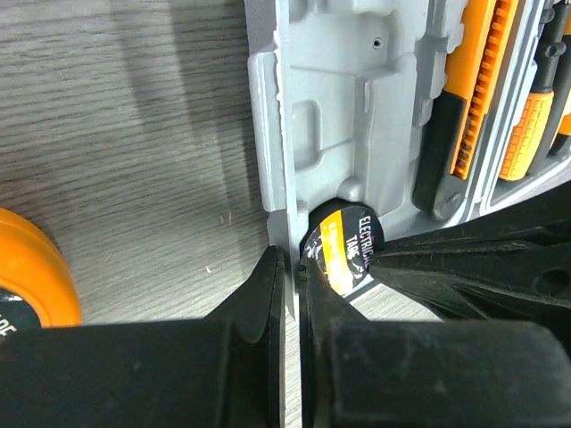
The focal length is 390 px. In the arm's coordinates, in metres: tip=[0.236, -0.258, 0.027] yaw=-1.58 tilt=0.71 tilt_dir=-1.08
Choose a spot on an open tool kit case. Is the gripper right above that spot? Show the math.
Open tool kit case: at (343, 116)
Spot straight below the gripper: (268, 241)
Error right in the picture ≈ 0.026 m
Error up in the picture ≈ 0.051 m
Picture right, in the arm's axes = (cos(yaw), sin(yaw)) = (cos(-1.58), sin(-1.58)) = (-0.009, -1.000)
Picture up, in the arm's axes = (-sin(yaw), cos(yaw)) = (1.000, -0.009)
Move = error right × picture right + error up × picture up = 0.026 × (-0.009, -1.000) + 0.051 × (1.000, -0.009) = (0.051, -0.026) m
Goal = tip + move = (0.236, -0.258) + (0.051, -0.026) = (0.287, -0.284) m
Distance to move = √(0.051² + (-0.026)²) = 0.057 m
Lined up (within 0.02 m)? 0.057 ≥ 0.02, so no
